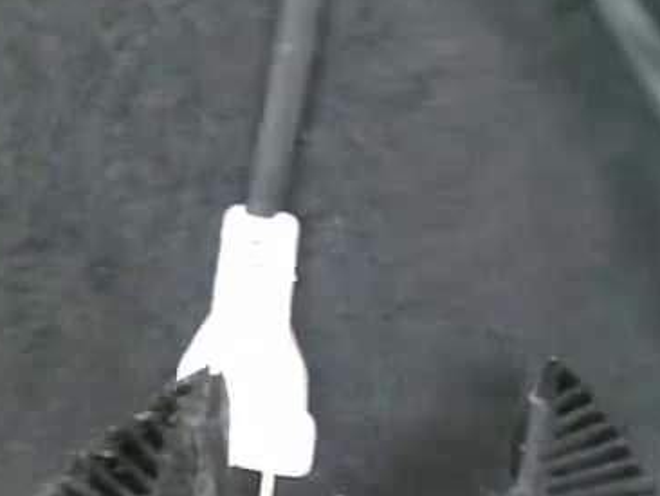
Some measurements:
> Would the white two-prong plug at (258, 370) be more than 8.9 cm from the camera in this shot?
yes
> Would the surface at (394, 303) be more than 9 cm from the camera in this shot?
yes
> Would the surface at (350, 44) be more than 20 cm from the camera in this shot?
no
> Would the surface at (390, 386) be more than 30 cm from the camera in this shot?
no
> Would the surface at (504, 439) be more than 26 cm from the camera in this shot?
no
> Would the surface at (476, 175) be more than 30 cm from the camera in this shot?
no
